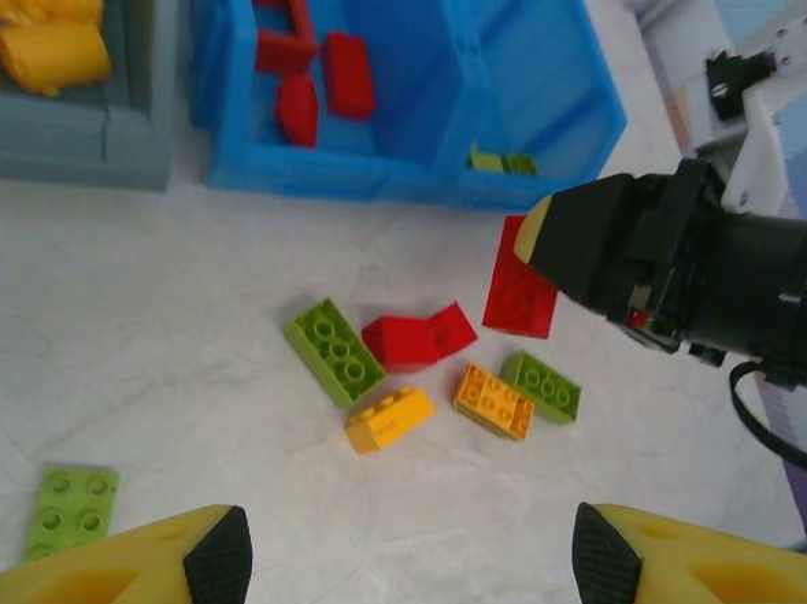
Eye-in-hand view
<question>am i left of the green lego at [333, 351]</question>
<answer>No</answer>
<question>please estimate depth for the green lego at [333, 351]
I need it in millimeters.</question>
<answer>The range from the camera to the green lego at [333, 351] is 342mm.</answer>
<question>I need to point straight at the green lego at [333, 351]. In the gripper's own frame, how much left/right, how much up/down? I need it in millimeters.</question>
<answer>Aligning the claw with the green lego at [333, 351] in the gripper's own frame takes 47mm to the left and 89mm down.</answer>
